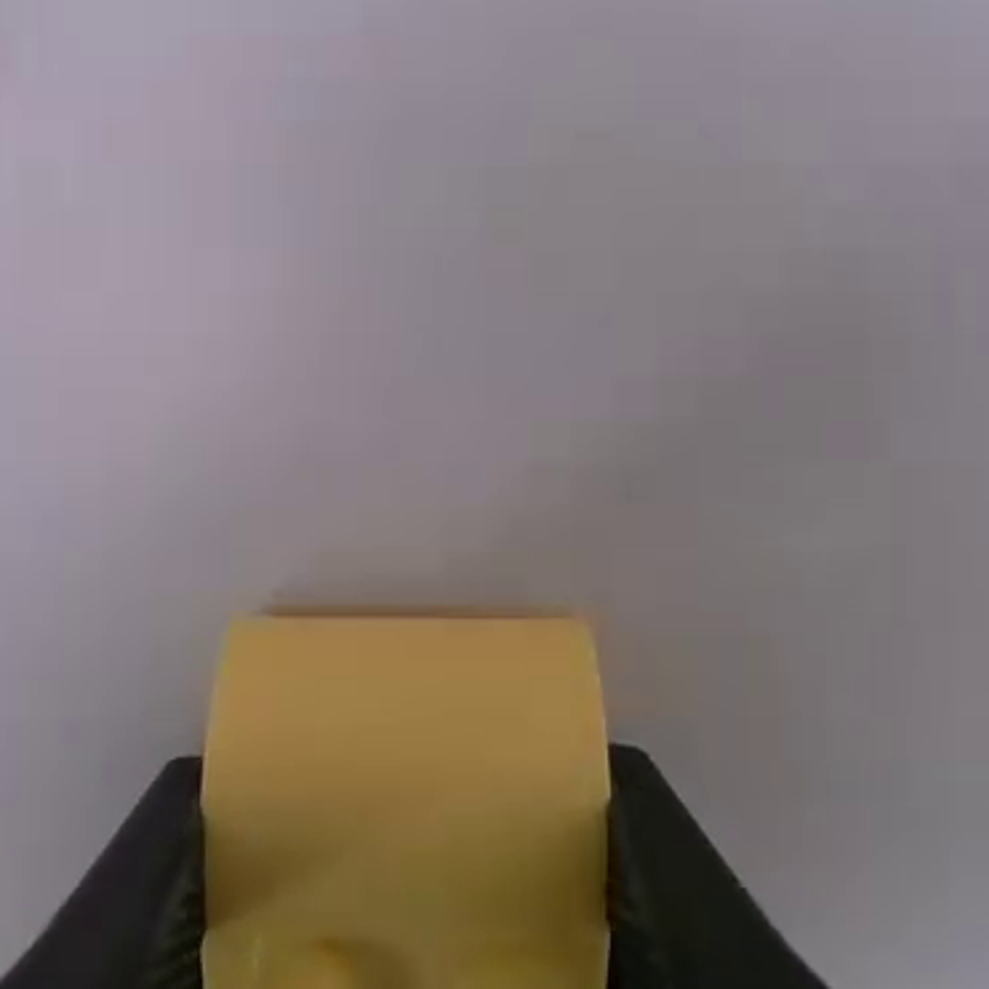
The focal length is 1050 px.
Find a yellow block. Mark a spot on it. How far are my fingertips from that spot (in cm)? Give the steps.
Where the fingertips would meet: pixel (410, 814), depth ≈ 9.5 cm
Yellow block: pixel (403, 798), depth ≈ 7.8 cm
Ahead = object depth - fingertip depth = 7.8 - 9.5 = -1.7 cm
Right of the fingertips ≈ -0.1 cm
Down from the fingertips ≈ -0.7 cm
Distance = sqrt(ahead^2 + right^2 + down^2) = sqrt((-1.7)^2 + (-0.1)^2 + (-0.7)^2) = 1.8 cm
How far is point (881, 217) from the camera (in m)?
0.089
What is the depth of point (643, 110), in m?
0.087
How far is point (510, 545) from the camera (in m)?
0.096
